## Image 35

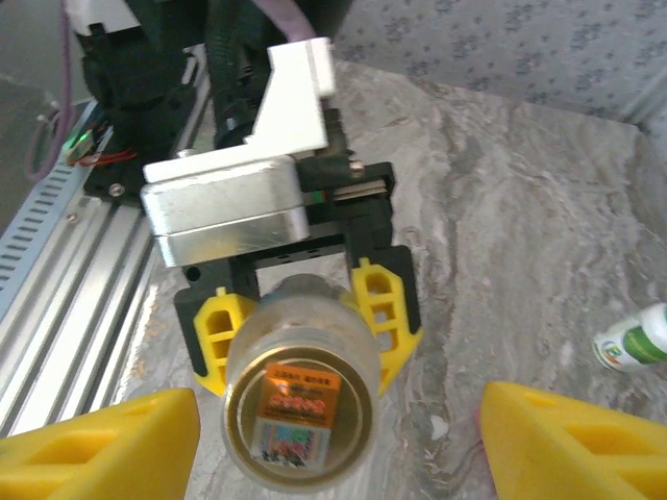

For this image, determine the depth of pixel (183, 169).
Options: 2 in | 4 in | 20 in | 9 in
4 in
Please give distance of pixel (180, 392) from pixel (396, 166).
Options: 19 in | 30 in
19 in
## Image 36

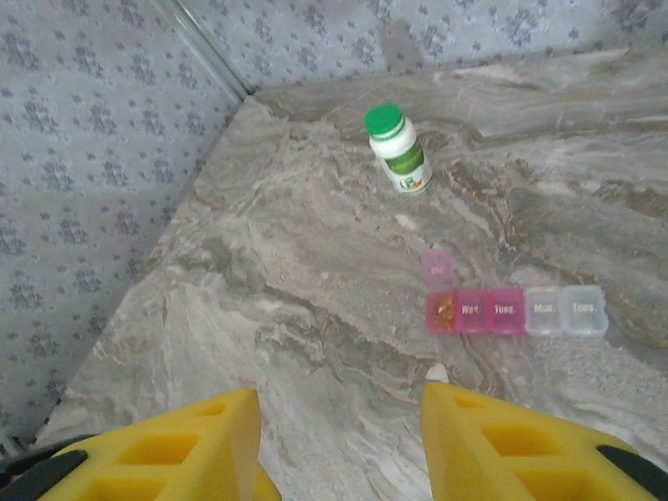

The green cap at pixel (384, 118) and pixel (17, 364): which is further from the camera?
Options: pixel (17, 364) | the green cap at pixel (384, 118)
pixel (17, 364)
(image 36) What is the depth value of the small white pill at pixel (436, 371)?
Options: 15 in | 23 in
15 in
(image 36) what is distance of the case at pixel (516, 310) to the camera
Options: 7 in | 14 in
14 in
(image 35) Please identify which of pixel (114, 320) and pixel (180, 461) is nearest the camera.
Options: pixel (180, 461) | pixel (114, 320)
pixel (180, 461)
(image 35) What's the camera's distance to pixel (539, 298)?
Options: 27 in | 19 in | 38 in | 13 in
19 in
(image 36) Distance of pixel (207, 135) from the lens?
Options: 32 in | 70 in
32 in
